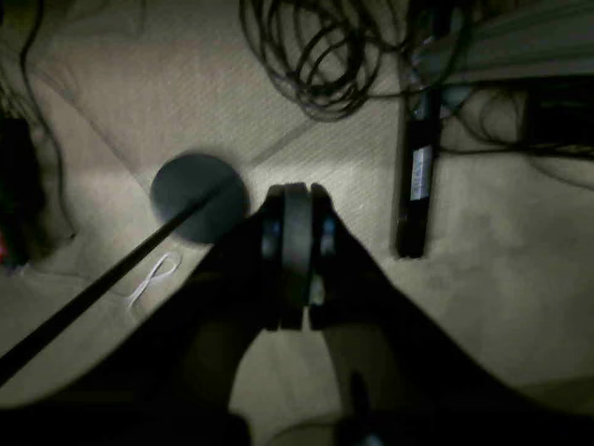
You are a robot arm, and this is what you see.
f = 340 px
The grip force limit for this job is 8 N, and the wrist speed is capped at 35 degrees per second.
Q: The spot at (x=264, y=363) is how far from the carpeted floor at pixel (x=545, y=298)?
A: roughly 0.318 metres
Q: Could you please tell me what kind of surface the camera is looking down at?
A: A pale floor
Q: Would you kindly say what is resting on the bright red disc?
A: The disc is dark grey, not red.
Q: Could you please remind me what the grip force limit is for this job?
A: The grip force limit is 8 N.
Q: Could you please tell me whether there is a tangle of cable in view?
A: Yes, there is.
